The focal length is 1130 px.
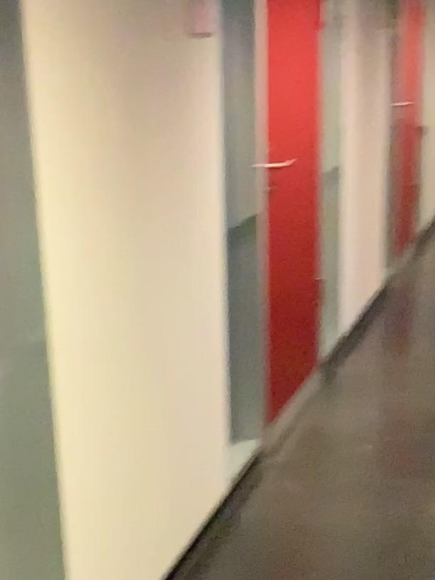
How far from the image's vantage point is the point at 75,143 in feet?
8.22

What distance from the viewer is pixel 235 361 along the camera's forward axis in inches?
159

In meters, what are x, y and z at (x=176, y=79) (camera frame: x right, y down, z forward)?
(-0.11, -0.58, 3.21)

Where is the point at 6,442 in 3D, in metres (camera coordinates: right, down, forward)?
(-0.44, 0.32, 2.33)

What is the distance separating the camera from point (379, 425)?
4.49 metres

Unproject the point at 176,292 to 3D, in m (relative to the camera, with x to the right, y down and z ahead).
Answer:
(-0.12, 0.01, 3.25)

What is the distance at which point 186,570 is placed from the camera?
10.7 feet

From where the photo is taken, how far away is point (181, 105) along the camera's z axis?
10.7 feet

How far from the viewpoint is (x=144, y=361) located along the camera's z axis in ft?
9.79

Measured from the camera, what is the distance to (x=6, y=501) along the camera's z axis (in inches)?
90.4

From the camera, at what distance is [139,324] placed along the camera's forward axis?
2.94m

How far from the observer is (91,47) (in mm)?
2580
